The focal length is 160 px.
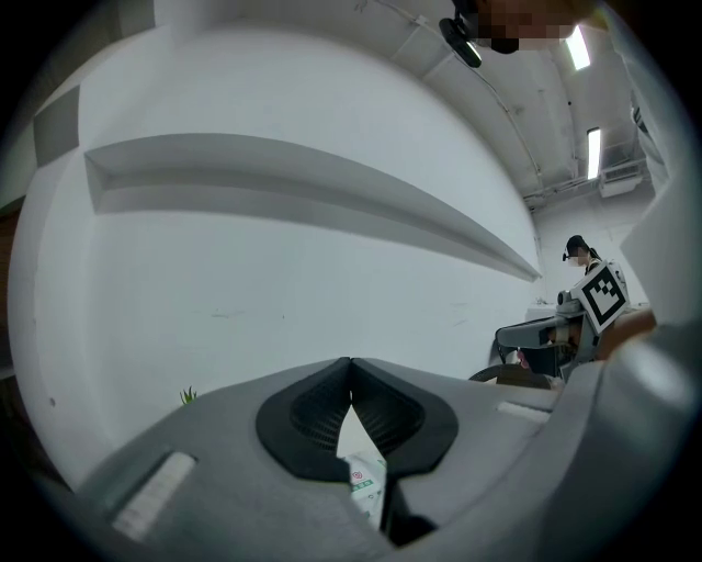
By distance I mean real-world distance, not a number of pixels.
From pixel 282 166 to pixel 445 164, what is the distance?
2.512ft

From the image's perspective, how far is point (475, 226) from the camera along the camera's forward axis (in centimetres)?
78.0

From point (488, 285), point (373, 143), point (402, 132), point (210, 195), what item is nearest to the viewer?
point (210, 195)

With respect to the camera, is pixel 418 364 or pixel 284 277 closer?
pixel 284 277

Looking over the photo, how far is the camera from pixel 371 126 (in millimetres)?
474

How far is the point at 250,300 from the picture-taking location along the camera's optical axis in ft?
1.38

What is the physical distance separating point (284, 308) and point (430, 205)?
27.15 inches

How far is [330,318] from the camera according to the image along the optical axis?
517 mm

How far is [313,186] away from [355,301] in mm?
433

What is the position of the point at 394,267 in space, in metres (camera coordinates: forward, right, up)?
(0.649, 0.173, 0.045)

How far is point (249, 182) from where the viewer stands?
440 mm

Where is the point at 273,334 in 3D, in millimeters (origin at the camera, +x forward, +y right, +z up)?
(439, -224, -161)

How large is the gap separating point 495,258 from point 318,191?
1.55m

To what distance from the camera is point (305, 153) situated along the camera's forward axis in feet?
1.26

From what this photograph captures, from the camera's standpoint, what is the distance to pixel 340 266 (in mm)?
549

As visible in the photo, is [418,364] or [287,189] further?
[418,364]

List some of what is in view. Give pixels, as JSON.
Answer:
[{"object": "pack", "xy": [366, 482]}]

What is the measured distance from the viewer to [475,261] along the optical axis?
38.92 inches
